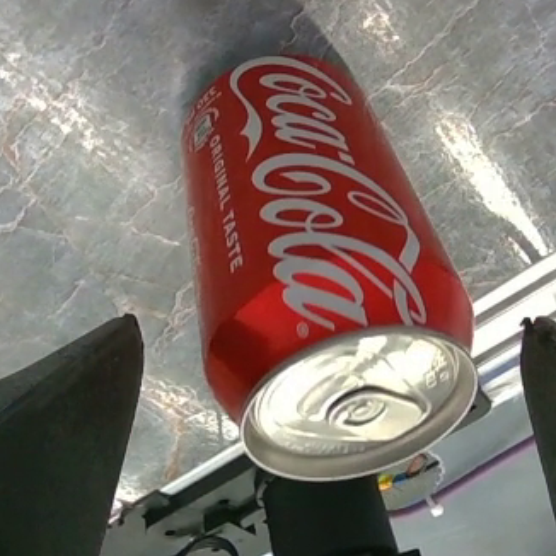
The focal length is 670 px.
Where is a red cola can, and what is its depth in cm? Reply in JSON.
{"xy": [335, 314], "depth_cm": 13.2}
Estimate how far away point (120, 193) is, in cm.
23.0
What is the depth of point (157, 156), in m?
0.224
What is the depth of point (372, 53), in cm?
21.7
